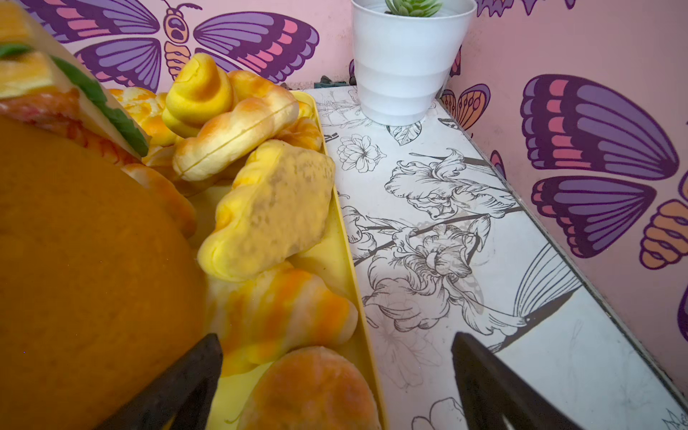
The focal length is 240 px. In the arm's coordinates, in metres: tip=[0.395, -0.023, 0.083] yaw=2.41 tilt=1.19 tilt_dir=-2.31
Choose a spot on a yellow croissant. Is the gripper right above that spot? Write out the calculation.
Yellow croissant: at (278, 312)
Where the gripper would land: (337, 369)
Offset right in the image ≈ -0.034 m
Offset up in the image ≈ 0.024 m
Image right, in the arm's axes = (cos(yaw), sin(yaw)) = (cos(2.41), sin(2.41)) = (-0.744, 0.668)
Image up, in the arm's axes = (-sin(yaw), cos(yaw)) = (-0.668, -0.744)
Move = offset right · image right + offset up · image up = -0.034 · (-0.744, 0.668) + 0.024 · (-0.668, -0.744) = (0.009, -0.041) m
Target = tip + move = (0.395, -0.023) + (0.009, -0.041) = (0.404, -0.064) m
Distance to move = √(0.009² + (-0.041)²) = 0.042 m
Lined up (within 0.02 m)? 0.042 ≥ 0.02, so no
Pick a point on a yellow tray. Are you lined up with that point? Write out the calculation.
Yellow tray: at (326, 260)
Where the gripper would land: (337, 369)
Offset right in the image ≈ -0.009 m
Offset up in the image ≈ 0.076 m
Image right, in the arm's axes = (cos(yaw), sin(yaw)) = (cos(2.41), sin(2.41)) = (-0.744, 0.668)
Image up, in the arm's axes = (-sin(yaw), cos(yaw)) = (-0.668, -0.744)
Move = offset right · image right + offset up · image up = -0.009 · (-0.744, 0.668) + 0.076 · (-0.668, -0.744) = (-0.044, -0.063) m
Target = tip + move = (0.395, -0.023) + (-0.044, -0.063) = (0.351, -0.086) m
Distance to move = √((-0.044)² + (-0.063)²) = 0.077 m
Lined up (within 0.02 m)? 0.077 ≥ 0.02, so no
